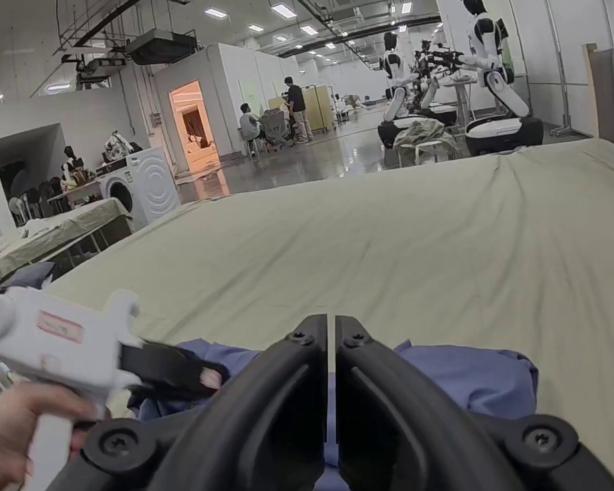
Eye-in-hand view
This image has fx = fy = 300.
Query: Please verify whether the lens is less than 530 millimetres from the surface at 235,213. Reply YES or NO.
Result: NO
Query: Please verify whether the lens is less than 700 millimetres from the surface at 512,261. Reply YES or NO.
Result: YES
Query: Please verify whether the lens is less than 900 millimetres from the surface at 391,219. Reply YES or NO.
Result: YES
